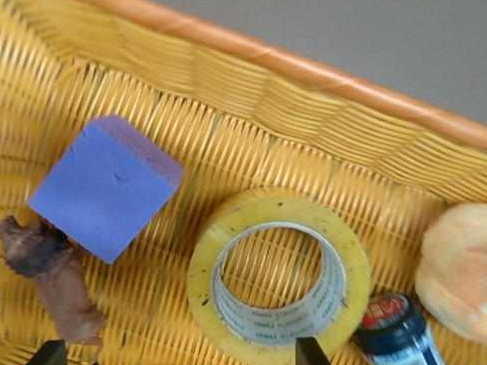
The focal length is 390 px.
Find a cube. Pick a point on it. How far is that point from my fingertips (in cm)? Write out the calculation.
Where the fingertips would meet: pixel (182, 344), depth ≈ 16.4 cm
Cube: pixel (105, 186), depth ≈ 21.2 cm
Ahead = object depth − fingertip depth = 21.2 − 16.4 = 4.8 cm
Right of the fingertips ≈ -4.5 cm
Down from the fingertips ≈ -6.9 cm
Straight-line distance = √(ahead² + right² + down²) = √(4.8² + (-4.5)² + (-6.9)²) = 9.5 cm
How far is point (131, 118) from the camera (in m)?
0.262
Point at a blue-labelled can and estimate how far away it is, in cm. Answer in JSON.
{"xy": [408, 358], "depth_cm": 24.2}
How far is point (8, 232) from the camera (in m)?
0.212
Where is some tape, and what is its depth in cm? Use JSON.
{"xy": [279, 277], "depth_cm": 28.4}
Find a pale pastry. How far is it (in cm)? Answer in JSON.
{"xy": [477, 271], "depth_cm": 22.8}
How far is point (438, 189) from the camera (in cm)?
25.6
